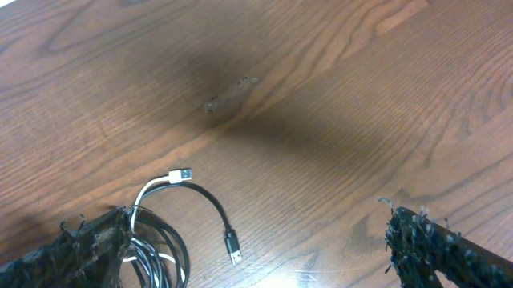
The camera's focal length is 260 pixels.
The small USB plug at [232, 241] is located 22.7 cm from the end effector's fingertips.
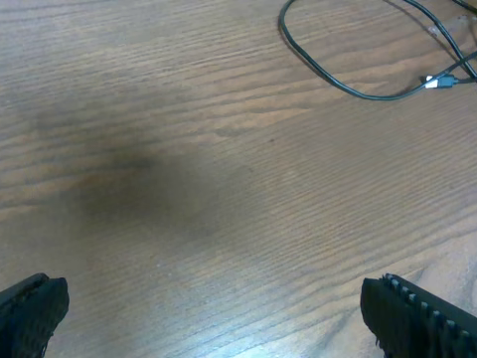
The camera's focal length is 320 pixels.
The small USB plug is located 40.6 cm from the end effector's fingertips.
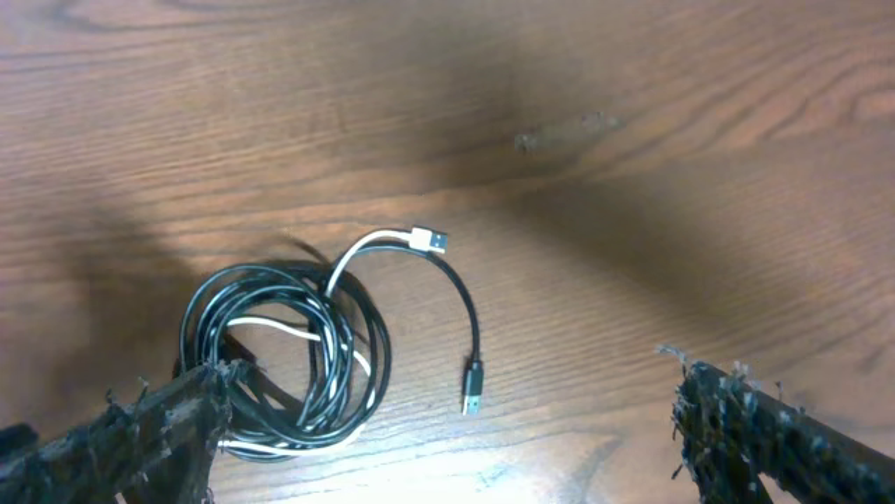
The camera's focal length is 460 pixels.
The small USB plug at [473, 384] is located 22.4 cm from the end effector's fingertips.
